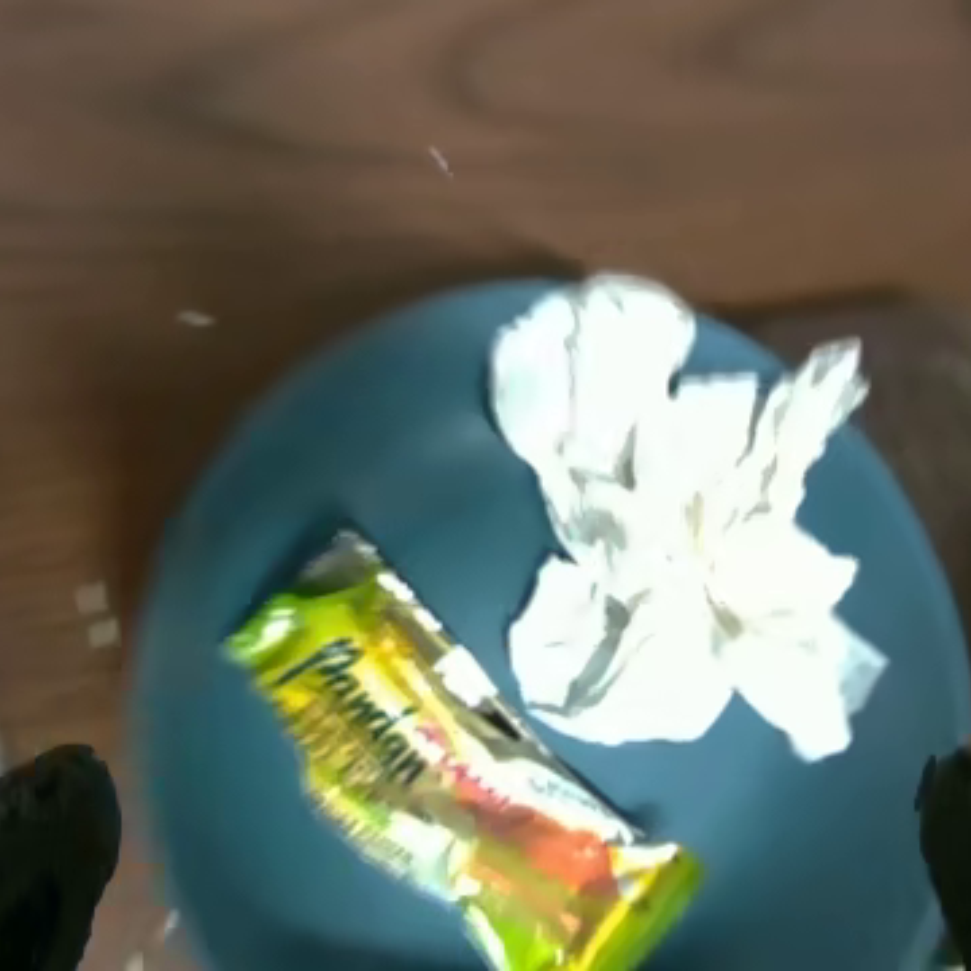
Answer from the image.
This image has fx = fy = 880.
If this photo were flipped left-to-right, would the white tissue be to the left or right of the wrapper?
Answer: Left
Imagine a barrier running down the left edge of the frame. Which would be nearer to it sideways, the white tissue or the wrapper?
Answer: The wrapper
